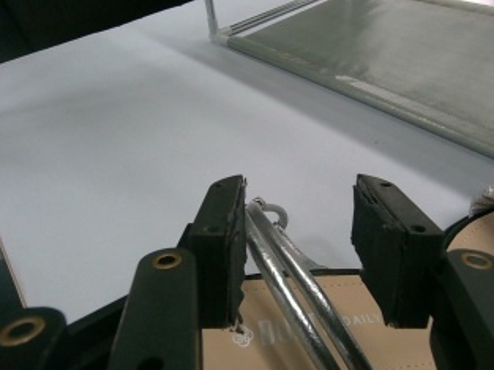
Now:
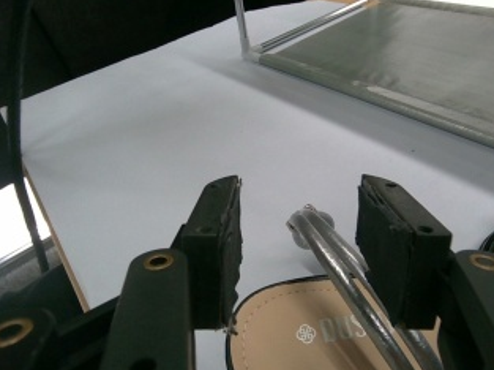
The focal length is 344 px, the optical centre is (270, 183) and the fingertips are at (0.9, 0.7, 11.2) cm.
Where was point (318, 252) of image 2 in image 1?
[254, 249]
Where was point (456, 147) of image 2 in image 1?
[419, 140]
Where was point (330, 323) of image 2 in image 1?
[268, 325]
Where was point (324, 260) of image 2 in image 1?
[259, 258]
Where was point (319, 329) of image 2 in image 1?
[257, 331]
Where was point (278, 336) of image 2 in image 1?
[214, 339]
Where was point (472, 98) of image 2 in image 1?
[438, 91]
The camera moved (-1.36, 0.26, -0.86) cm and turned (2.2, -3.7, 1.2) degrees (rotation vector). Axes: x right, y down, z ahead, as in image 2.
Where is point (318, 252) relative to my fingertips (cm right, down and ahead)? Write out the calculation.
Match in image 1: (254, 249)
Lens distortion: small
With the camera's turn undone = (254, 249) rotated by (-2.2, 3.7, -1.2) degrees = (278, 263)
Shift in x = 278 - 318 = -40 px
Pixels from centre = 278 - 270 = 8 px
Depth = (focal length × move right - pixels from centre × move ahead) / shift = (344 × (-1.36) - 8 × (-0.86)) / (-40) = (-467.84 - (-6.88)) / (-40) = -460.96 / (-40) = 11.5 cm
Right of the camera = (x - centre x) × depth / focal length = (318 - 270) × 11.5 / 344 = 1.6 cm
Down from the camera = (y - centre y) × depth / focal length = (252 - 183) × 11.5 / 344 = 2.3 cm
Offset = (right, down, depth) - fingertips = (1.6, 2.3, 11.5) - (0.9, 0.7, 11.2) = (0.7, 1.6, 0.3) cm
If I closed now, would that point be between the fingertips? maybe
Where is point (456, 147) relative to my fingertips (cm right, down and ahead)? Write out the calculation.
Match in image 1: (419, 140)
Lens distortion: small, but the parallax is too slight for a reliable depth
Estimated depth ≈ 26.4 cm
Right of the camera = (x - centre x) × depth / focal length = (456 - 270) × 26.4 / 344 = 14.3 cm
Down from the camera = (y - centre y) × depth / focal length = (147 - 183) × 26.4 / 344 = -2.8 cm
Offset = (right, down, depth) - fingertips = (14.3, -2.8, 26.4) - (0.9, 0.7, 11.2) = (13.4, -3.5, 15.2) cm
If I closed now, would that point be between the fingertips? no
